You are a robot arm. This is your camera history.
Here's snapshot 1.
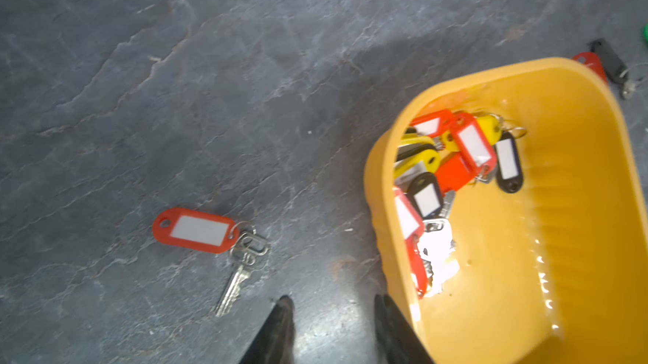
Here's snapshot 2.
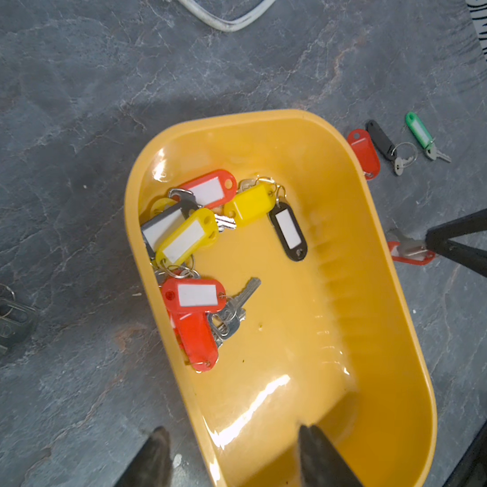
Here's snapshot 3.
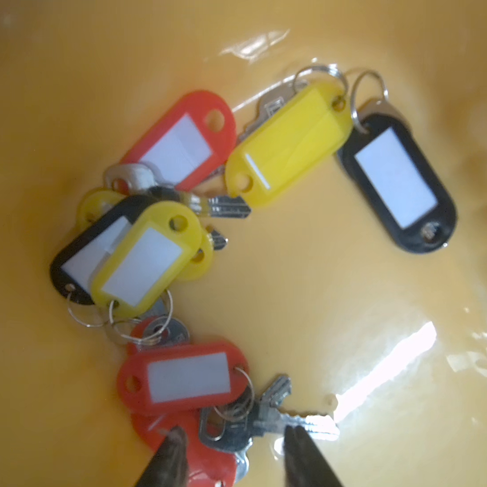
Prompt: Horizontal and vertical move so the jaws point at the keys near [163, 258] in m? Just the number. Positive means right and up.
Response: -0.024, 0.046

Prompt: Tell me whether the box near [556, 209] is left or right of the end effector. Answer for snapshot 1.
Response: right

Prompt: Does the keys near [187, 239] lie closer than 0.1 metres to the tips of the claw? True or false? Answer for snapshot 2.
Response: False.

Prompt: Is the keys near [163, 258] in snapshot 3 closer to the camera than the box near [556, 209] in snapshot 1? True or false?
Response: True.

